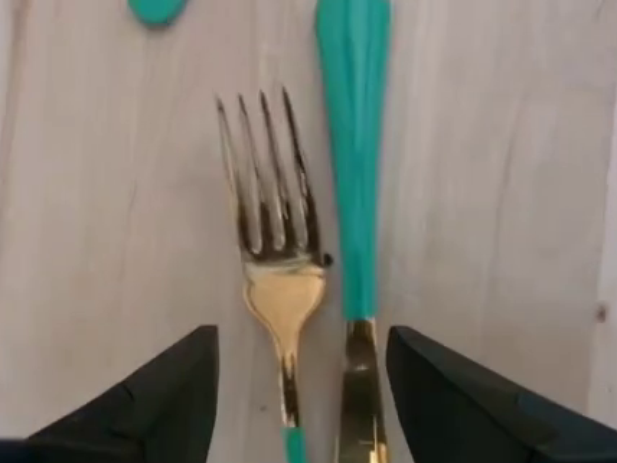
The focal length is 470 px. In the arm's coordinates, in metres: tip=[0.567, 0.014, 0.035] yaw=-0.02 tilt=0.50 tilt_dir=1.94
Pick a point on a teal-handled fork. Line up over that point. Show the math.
Teal-handled fork: at (283, 258)
Spot straight below the gripper: (317, 335)
Gap right in the picture ≈ -0.009 m
Gap up in the picture ≈ 0.022 m
Picture right, in the arm's axes = (cos(yaw), sin(yaw)) = (cos(-0.02), sin(-0.02)) = (1.000, -0.020)
Picture up, in the arm's axes = (-sin(yaw), cos(yaw)) = (0.020, 1.000)
Move = gap right · picture right + gap up · picture up = -0.009 · (1.000, -0.020) + 0.022 · (0.020, 1.000) = (-0.009, 0.022) m
New position = tip + move = (0.567, 0.014) + (-0.009, 0.022) = (0.558, 0.036) m
Distance to move = √((-0.009)² + 0.022²) = 0.024 m
Lined up before moving (within 0.02 m)? 0.024 ≥ 0.02, so no
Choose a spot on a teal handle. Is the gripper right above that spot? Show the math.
Teal handle: at (348, 84)
Spot straight below the gripper: (317, 335)
Gap right in the picture ≈ 0.011 m
Gap up in the picture ≈ 0.072 m
Picture right, in the arm's axes = (cos(yaw), sin(yaw)) = (cos(-0.02), sin(-0.02)) = (1.000, -0.020)
Picture up, in the arm's axes = (-sin(yaw), cos(yaw)) = (0.020, 1.000)
Move = gap right · picture right + gap up · picture up = 0.011 · (1.000, -0.020) + 0.072 · (0.020, 1.000) = (0.012, 0.072) m
New position = tip + move = (0.567, 0.014) + (0.012, 0.072) = (0.579, 0.086) m
Distance to move = √(0.012² + 0.072²) = 0.073 m
Lined up (within 0.02 m)? 0.073 ≥ 0.02, so no
